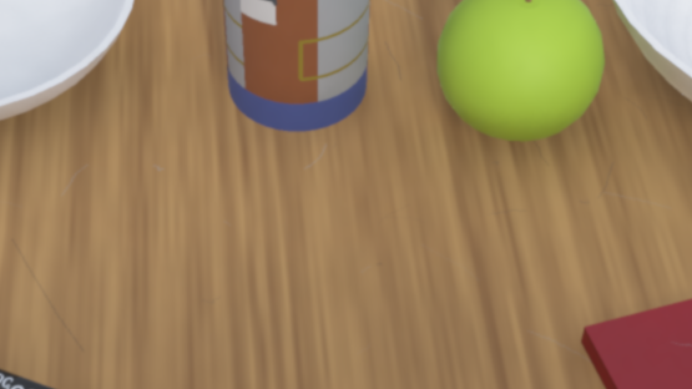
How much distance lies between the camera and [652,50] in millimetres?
516

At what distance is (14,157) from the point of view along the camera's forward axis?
0.544 m

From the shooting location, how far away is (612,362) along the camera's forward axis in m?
0.474

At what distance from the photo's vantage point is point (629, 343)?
479mm

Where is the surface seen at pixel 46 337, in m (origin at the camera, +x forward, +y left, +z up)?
(0.488, 0.102, -0.049)

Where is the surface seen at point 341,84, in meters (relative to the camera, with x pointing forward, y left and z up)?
(0.544, 0.002, 0.042)

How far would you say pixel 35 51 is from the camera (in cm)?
57.7

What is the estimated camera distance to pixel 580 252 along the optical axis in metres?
0.516

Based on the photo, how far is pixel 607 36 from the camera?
594 millimetres

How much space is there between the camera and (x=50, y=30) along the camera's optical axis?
0.586 m

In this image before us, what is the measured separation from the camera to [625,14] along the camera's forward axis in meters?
0.523

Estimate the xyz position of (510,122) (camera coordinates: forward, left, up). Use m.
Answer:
(0.523, -0.060, 0.026)
